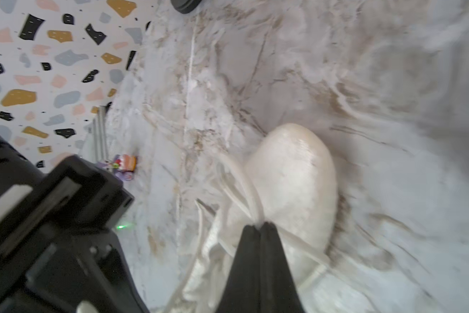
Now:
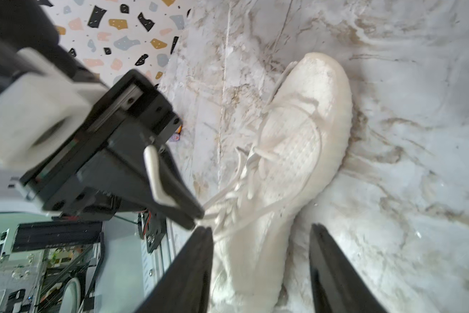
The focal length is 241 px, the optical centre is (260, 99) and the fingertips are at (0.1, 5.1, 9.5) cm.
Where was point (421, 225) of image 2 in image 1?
out of view
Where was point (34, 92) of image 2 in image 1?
out of view
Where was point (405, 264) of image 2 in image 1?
out of view
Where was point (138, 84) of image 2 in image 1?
[75, 176]
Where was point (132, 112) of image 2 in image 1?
[64, 220]
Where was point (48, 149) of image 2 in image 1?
out of view
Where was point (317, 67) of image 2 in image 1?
[300, 150]
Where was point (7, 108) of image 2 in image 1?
out of view
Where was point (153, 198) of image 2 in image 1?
out of view
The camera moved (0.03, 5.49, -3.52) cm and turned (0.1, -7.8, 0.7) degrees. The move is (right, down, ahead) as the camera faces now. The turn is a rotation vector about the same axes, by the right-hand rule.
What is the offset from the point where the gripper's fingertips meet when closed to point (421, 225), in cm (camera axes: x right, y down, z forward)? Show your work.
Match in image 1: out of view, so can't triangulate
Depth ≈ 15.1 cm
Right of the camera ≈ 10.1 cm
Down from the camera ≈ 7.4 cm
From the fingertips = (right, down, depth) - fingertips = (10.1, 7.4, 15.1) - (0.1, 5.1, 9.5) = (10.0, 2.3, 5.6) cm
Between the fingers? no
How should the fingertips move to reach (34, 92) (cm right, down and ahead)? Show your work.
Match in image 1: out of view, so can't triangulate
Depth ≈ 9.5 cm
Right of the camera = (x - centre x) × depth / focal length = (34 - 260) × 9.5 / 241 = -8.9 cm
Down from the camera = (y - centre y) × depth / focal length = (92 - 99) × 9.5 / 241 = -0.3 cm
From the fingertips = (right, down, depth) - fingertips = (-8.9, -0.3, 9.5) - (0.1, 5.1, 9.5) = (-9.0, -5.4, 0.0) cm
Between the fingers? no
